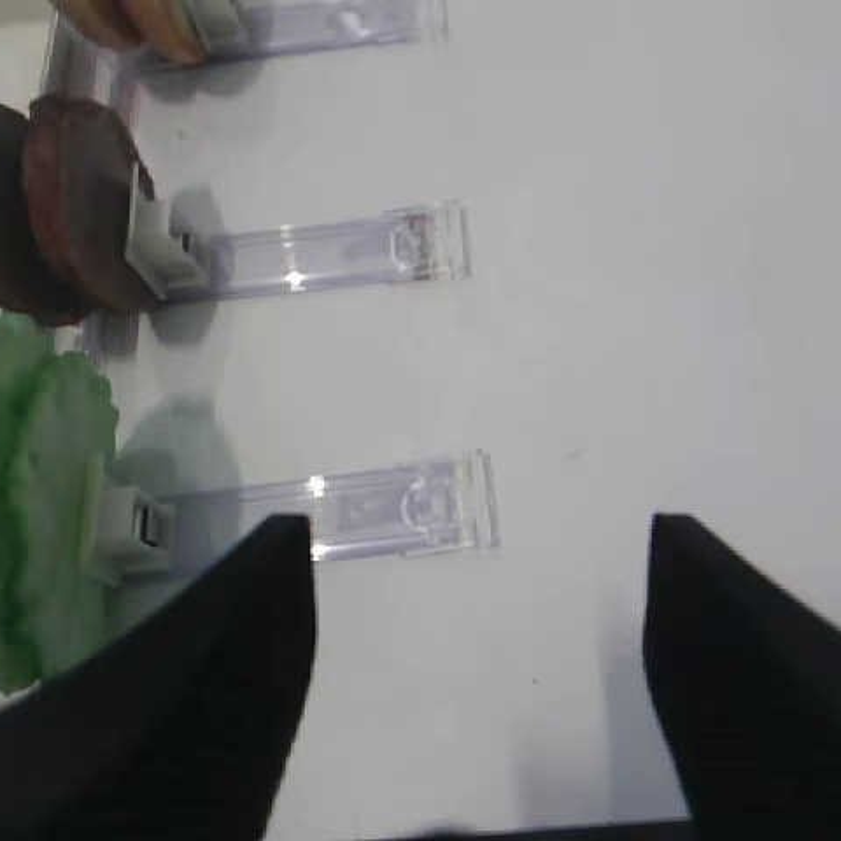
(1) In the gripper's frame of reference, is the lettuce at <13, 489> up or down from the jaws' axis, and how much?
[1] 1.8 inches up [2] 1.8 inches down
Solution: [2]
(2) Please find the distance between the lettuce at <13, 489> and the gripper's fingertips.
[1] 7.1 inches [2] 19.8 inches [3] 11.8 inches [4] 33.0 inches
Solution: [1]
